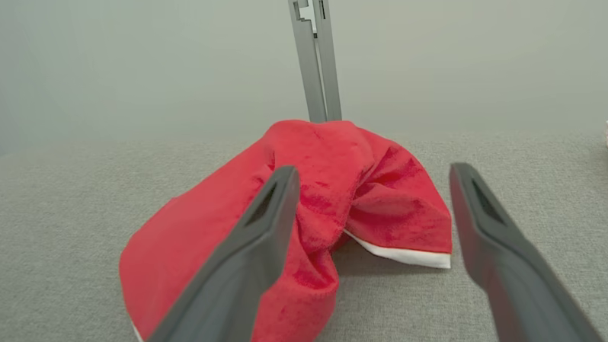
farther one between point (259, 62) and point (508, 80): Point (259, 62).
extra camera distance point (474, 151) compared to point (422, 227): 0.14 m.
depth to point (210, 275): 0.08 m.
